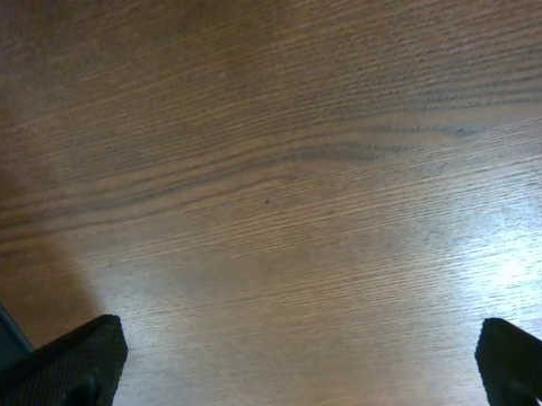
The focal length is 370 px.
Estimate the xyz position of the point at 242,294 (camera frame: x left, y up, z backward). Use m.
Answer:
(0.018, -0.060, -0.242)

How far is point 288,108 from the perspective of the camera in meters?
0.190

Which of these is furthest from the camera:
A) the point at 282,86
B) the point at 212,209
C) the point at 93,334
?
the point at 212,209

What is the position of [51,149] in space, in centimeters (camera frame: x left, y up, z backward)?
(12.5, 3.1, -21.9)

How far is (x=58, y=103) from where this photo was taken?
20.8cm

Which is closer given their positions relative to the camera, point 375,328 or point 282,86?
point 282,86

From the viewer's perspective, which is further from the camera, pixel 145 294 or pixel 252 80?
pixel 145 294

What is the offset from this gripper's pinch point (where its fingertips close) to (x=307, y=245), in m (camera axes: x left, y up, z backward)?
(-0.015, 0.009, -0.125)

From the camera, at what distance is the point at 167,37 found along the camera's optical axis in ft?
0.607

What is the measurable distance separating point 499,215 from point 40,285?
29.8 centimetres

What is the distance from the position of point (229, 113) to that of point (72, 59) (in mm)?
85

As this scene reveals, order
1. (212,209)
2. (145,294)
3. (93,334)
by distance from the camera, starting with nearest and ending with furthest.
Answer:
(93,334) < (212,209) < (145,294)

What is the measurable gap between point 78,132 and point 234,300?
13.7 cm

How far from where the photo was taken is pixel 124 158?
21.5 centimetres

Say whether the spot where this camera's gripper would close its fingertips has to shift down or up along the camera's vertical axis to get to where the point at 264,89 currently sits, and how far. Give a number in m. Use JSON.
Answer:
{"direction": "up", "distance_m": 0.092}

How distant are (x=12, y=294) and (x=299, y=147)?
9.05 inches

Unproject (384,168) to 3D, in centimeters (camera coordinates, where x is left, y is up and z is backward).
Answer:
(-6.2, 1.9, -19.4)

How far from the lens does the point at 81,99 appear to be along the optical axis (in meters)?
0.205

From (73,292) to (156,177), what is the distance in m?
0.112

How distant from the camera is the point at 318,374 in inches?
10.27

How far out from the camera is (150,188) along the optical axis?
0.723ft

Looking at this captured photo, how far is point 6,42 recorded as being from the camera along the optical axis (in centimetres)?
19.9

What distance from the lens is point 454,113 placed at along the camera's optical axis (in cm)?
17.7

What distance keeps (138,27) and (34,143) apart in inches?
3.70

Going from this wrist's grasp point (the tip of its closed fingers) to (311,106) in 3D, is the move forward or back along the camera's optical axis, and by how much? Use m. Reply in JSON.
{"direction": "forward", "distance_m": 0.093}

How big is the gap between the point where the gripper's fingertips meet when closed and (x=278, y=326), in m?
0.161

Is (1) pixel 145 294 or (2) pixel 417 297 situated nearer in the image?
(2) pixel 417 297
